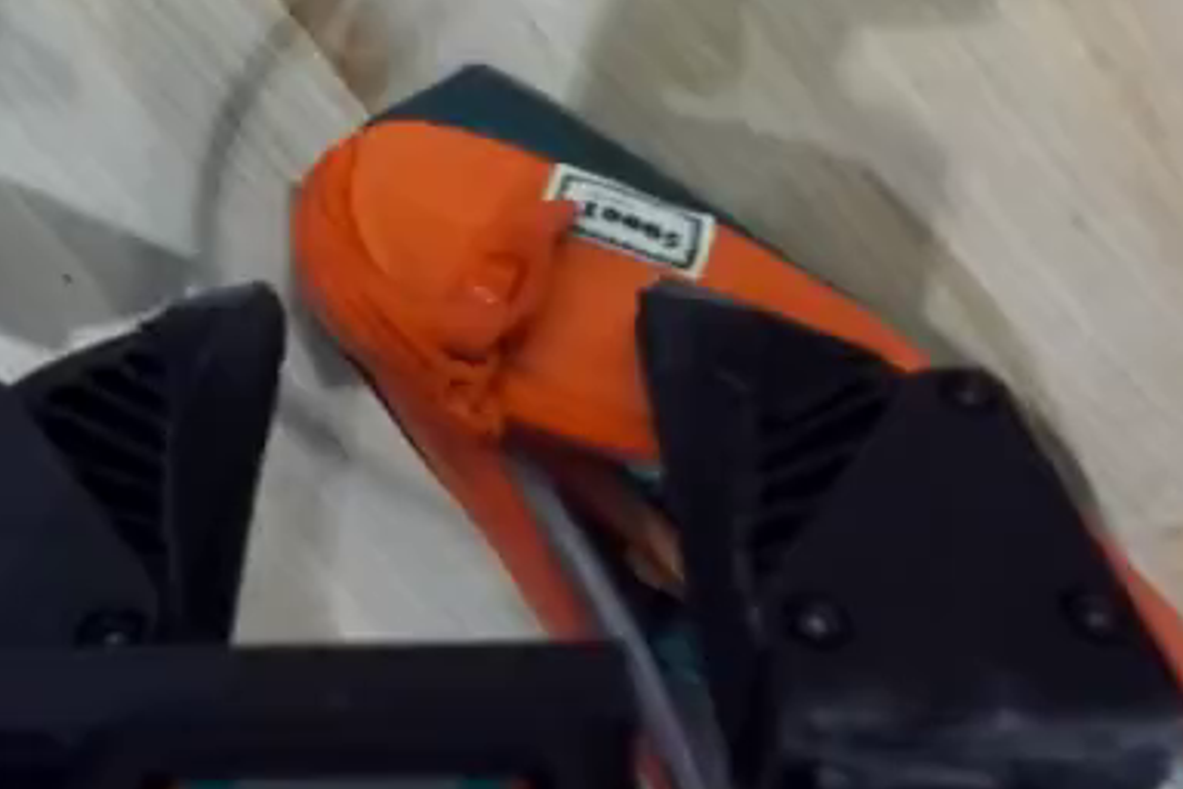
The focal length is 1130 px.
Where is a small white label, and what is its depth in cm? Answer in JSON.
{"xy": [626, 220], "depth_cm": 24.4}
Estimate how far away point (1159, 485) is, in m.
0.285
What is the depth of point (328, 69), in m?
0.288
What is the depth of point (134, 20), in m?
0.291
